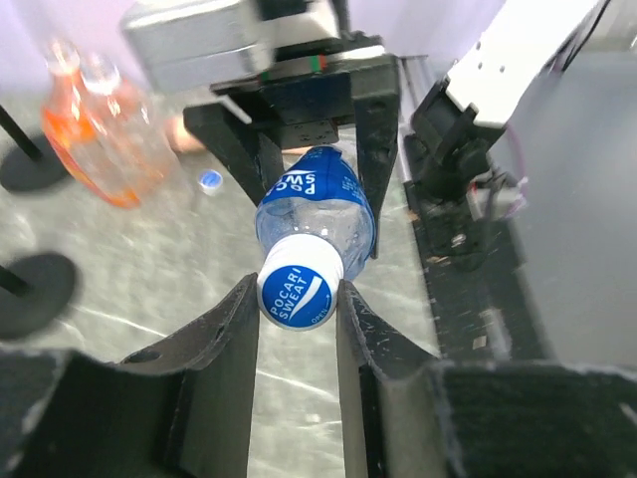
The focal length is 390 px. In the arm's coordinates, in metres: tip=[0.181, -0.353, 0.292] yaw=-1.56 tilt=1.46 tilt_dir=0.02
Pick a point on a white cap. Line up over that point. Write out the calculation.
White cap: at (302, 273)
Going straight down, the gripper lands at: (301, 287)
Gap right in the picture ~ 0.002 m
Gap up in the picture ~ -0.004 m
Picture right, in the arm's axes = (cos(yaw), sin(yaw)) = (cos(-1.56), sin(-1.56)) = (0.011, -1.000)
Picture up, in the arm's axes = (-sin(yaw), cos(yaw)) = (1.000, 0.011)
Move = gap right * picture right + gap up * picture up = 0.002 * (0.011, -1.000) + (-0.004) * (1.000, 0.011) = (-0.004, -0.002) m
New position = tip + move = (0.181, -0.353) + (-0.004, -0.002) = (0.177, -0.355) m
Distance to move = sqrt((-0.004)**2 + (-0.002)**2) = 0.004 m
Lined up to begin with (within 0.02 m)? 0.004 < 0.02, so yes
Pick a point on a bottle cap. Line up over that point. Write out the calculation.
Bottle cap: at (211, 179)
Going straight down, the gripper lands at: (301, 287)
Gap right in the picture ~ -0.157 m
Gap up in the picture ~ 0.287 m
Picture right, in the arm's axes = (cos(yaw), sin(yaw)) = (cos(-1.56), sin(-1.56)) = (0.011, -1.000)
Picture up, in the arm's axes = (-sin(yaw), cos(yaw)) = (1.000, 0.011)
Move = gap right * picture right + gap up * picture up = -0.157 * (0.011, -1.000) + 0.287 * (1.000, 0.011) = (0.285, 0.160) m
New position = tip + move = (0.181, -0.353) + (0.285, 0.160) = (0.466, -0.193) m
Distance to move = sqrt(0.285**2 + 0.160**2) = 0.327 m
Lined up to begin with (within 0.02 m)? 0.327 >= 0.02, so no
